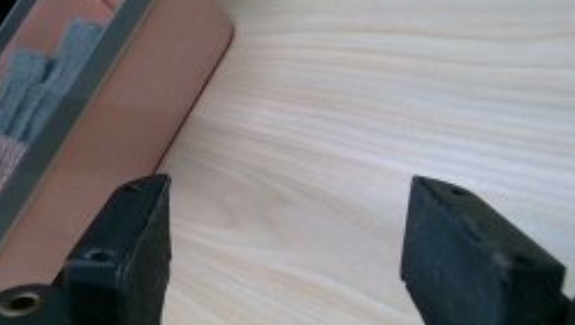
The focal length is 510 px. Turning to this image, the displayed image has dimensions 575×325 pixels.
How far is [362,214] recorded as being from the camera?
24.5 cm

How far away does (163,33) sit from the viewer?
12.64 inches

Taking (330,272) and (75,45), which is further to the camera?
(75,45)

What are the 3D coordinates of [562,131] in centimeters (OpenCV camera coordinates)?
(11.0, -1.2, 21.5)

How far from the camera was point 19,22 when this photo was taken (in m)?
0.421

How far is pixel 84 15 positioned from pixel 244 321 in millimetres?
341

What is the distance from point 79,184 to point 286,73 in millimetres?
147

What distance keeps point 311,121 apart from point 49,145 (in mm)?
150

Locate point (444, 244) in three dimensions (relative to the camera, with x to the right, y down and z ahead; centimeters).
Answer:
(2.6, 1.4, 8.9)

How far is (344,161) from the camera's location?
26.6 centimetres

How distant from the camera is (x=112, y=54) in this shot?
29.4 centimetres

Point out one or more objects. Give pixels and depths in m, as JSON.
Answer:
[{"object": "bin", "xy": [96, 128], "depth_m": 0.300}]

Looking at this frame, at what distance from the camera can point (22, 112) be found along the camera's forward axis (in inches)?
12.58

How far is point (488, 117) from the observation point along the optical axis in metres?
0.235

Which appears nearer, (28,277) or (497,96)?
(497,96)

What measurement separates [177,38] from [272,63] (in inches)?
2.57

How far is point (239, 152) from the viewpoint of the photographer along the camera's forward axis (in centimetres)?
31.3

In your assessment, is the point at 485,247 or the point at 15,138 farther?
the point at 15,138
